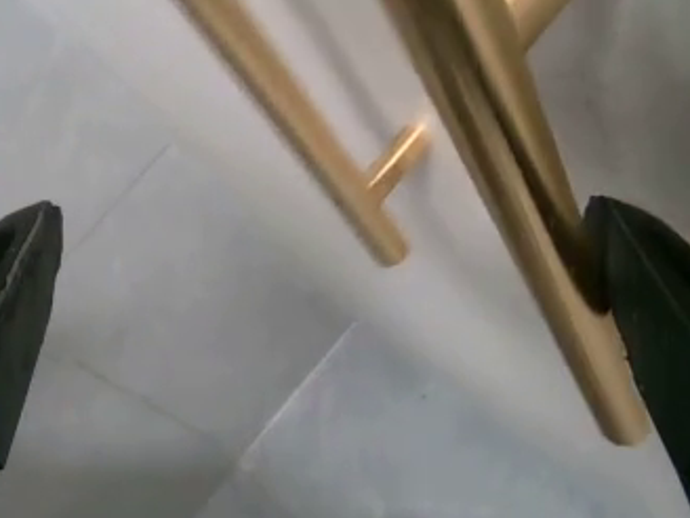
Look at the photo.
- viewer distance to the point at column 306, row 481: 81.1 centimeters.
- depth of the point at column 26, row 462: 67.1 centimeters.
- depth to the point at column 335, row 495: 78.7 centimeters.
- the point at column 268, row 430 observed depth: 86.5 centimeters.
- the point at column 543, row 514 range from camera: 68.2 centimeters.
